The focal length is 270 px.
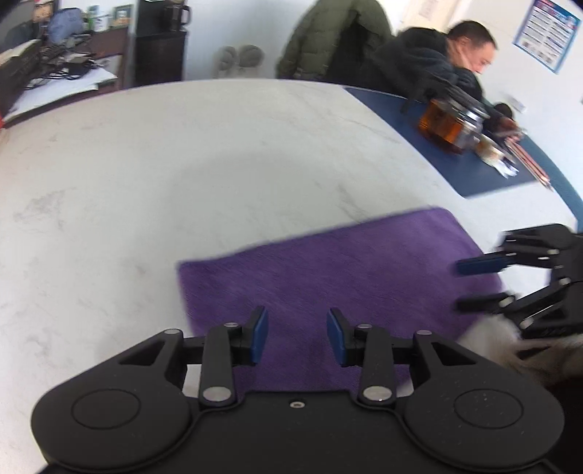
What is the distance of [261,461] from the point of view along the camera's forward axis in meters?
0.038

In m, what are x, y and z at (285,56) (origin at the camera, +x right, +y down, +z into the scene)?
(-0.056, -0.876, 1.017)

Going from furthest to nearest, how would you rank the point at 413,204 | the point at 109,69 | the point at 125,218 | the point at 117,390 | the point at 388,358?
the point at 109,69 → the point at 413,204 → the point at 125,218 → the point at 388,358 → the point at 117,390

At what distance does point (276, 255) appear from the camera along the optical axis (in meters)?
0.222

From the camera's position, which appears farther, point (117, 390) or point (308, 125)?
point (308, 125)

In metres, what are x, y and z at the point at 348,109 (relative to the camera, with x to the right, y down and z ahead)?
(0.098, -0.268, 0.472)

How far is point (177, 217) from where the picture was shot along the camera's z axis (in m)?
0.224

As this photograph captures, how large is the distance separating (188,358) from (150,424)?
54mm

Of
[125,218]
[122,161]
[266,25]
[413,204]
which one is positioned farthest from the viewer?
[266,25]

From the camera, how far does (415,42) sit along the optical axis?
67.6cm

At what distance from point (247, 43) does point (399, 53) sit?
4.343 ft

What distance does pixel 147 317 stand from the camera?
6.57 inches

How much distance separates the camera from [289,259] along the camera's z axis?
22.3 centimetres

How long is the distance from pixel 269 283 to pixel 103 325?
0.432ft

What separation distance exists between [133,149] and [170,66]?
142.4cm

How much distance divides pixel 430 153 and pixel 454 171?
0.194 feet

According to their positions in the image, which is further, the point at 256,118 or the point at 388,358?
the point at 256,118

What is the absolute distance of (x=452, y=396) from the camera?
0.051 m

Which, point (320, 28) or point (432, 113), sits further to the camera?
point (320, 28)

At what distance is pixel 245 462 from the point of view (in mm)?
37

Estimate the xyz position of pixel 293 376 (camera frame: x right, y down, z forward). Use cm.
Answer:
(-0.3, 8.6, 16.7)

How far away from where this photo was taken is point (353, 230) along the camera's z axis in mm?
263

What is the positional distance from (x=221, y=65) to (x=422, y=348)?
2.056 meters
